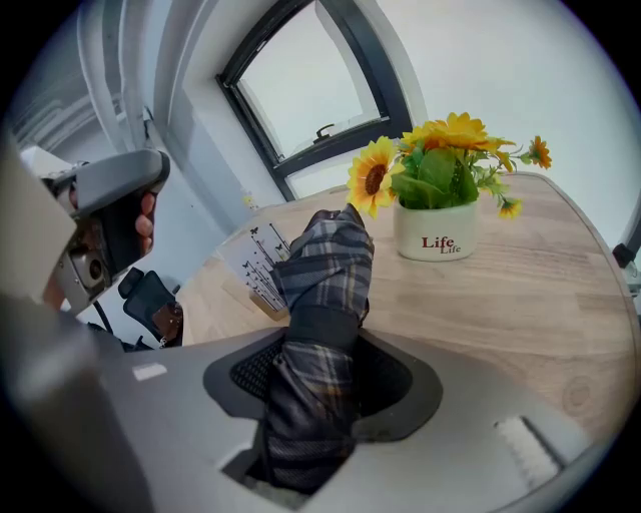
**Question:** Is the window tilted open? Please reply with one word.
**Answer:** Yes

**Question:** What distance is the flower pot located at [436, 233] from the camera at, in meters?
**Answer:** 0.154m

**Question:** Tell me if the point located at [252, 264] is nearer to the camera than 0.1m.
**Answer:** No

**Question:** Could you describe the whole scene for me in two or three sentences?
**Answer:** A gripper is holding a folded plaid umbrella over a light wooden table. On the table, a white pot with printed lettering holds yellow flowers and green leaves, and there is a white sheet with dark markings nearby. Behind the table are white walls and a dark-framed window, and at the left a hand is holding a grey and white device.

**Question:** Distance of the umbrella located at [323, 272] from the lens, in meters?
**Answer:** 0.096m

**Question:** Tell me the distance from the camera to point [350, 243]. I need it in meters.
**Answer:** 0.102m

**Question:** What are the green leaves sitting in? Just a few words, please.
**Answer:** In a white pot

